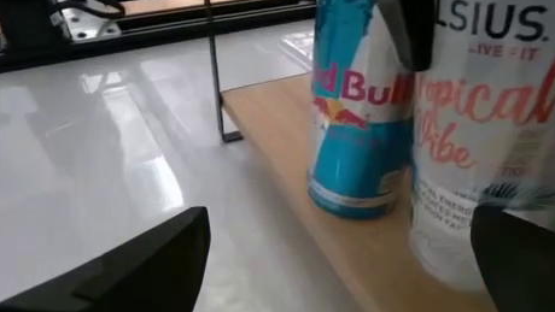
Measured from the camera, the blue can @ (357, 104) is 0.159 metres away.
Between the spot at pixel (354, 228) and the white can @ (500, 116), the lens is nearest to the white can @ (500, 116).
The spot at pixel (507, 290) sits 0.088 metres from the camera.
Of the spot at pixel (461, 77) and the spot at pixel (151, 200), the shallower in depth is the spot at pixel (461, 77).
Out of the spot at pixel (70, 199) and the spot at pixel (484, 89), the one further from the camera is the spot at pixel (70, 199).
